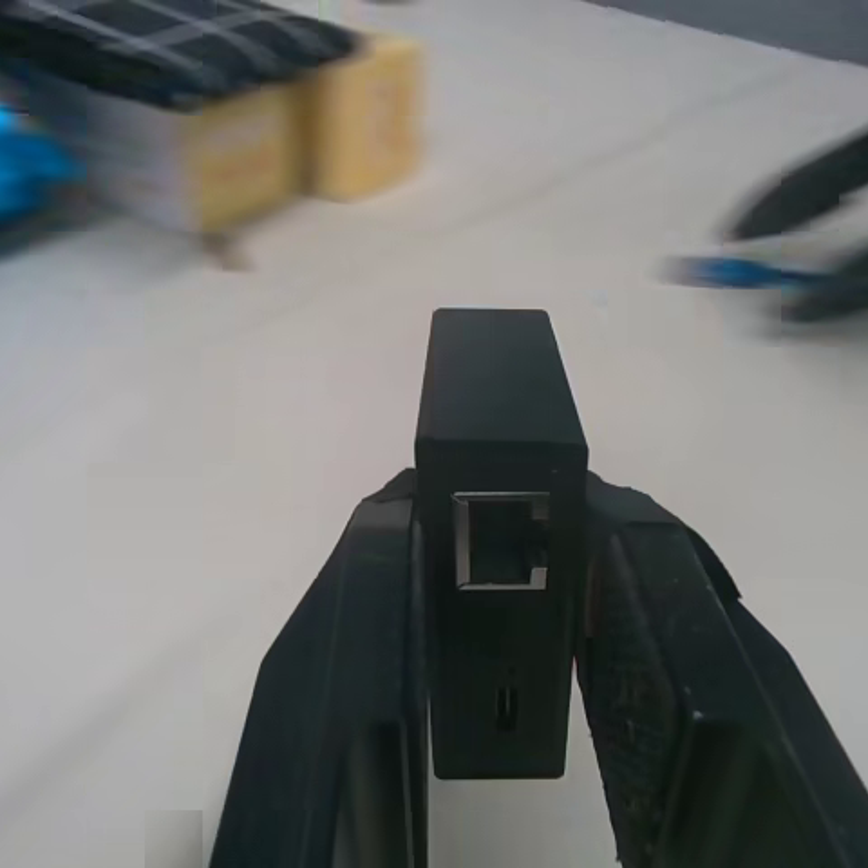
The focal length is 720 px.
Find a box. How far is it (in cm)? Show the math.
Pixel: (358, 107)
Edges: (360, 51), (360, 198)
Span in pixels = 198 − 51 = 147 px
Real span ≈ 6.2 cm
Depth = focal length × real span ÷ span in pixels = 720 × 6.2 ÷ 147 = 30.4 cm
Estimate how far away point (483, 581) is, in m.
0.082
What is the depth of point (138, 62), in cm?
23.0
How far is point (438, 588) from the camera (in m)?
0.082
